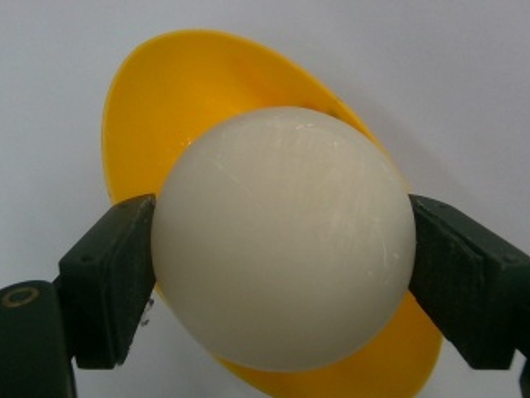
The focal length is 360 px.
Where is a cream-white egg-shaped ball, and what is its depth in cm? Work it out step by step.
Pixel: (285, 232)
Edges: (284, 108), (284, 370)
Span in the image = 370 − 108 = 262 px
Real span ≈ 6.0 cm
Distance from the camera = focal length × real span / span in the image = 360 × 6.0 / 262 = 8.2 cm
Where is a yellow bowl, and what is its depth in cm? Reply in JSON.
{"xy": [197, 77], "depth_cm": 12.5}
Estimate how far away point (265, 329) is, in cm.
8.1
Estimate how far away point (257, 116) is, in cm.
8.4
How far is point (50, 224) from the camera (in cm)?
17.1
